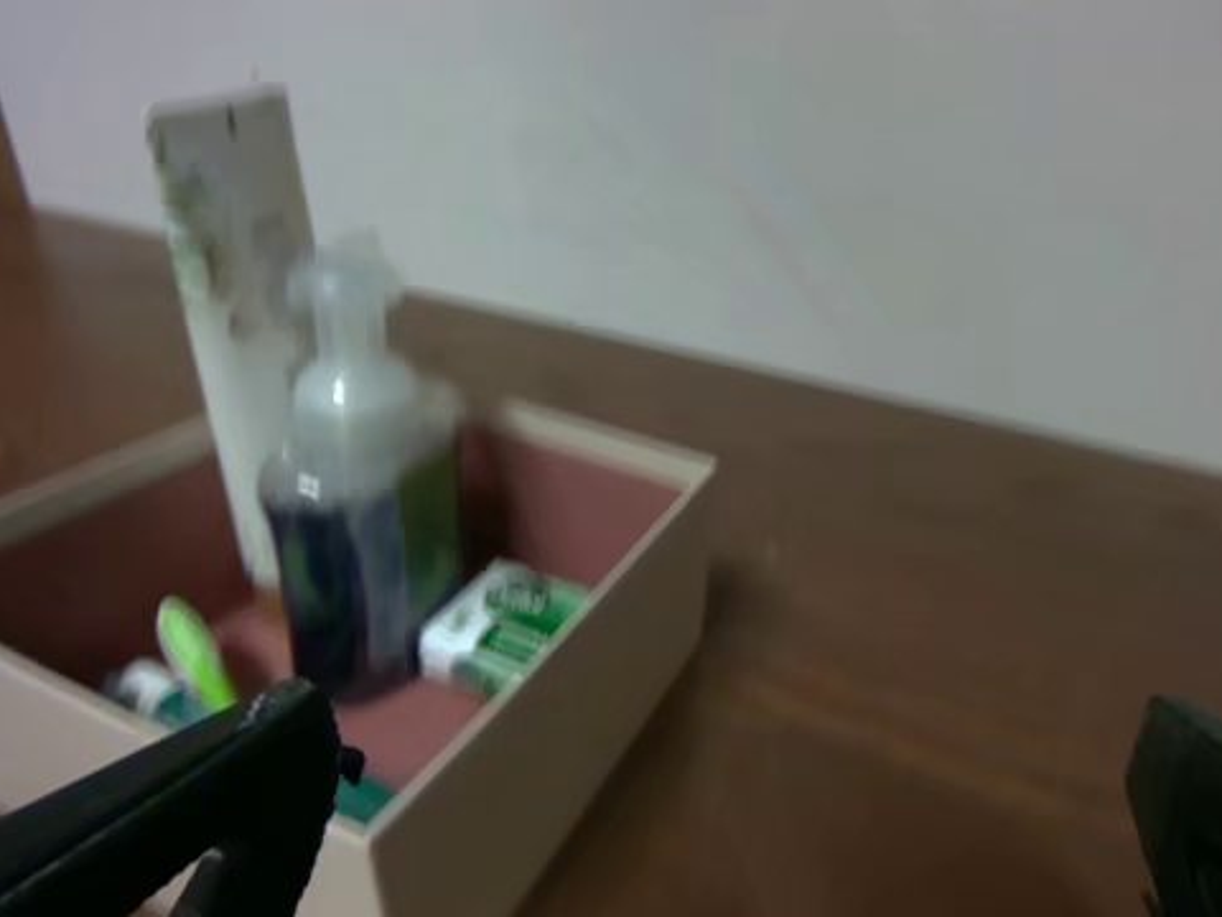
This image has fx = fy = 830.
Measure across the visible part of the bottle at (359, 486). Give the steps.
Physical size ≈ 16.8 cm
Edges: (355, 243), (363, 694)
Size in pixels = sqrt((363 - 355)^2 + (694 - 243)^2) = 451 px
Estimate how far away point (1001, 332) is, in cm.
57.4
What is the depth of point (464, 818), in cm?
20.9
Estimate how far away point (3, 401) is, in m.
0.501
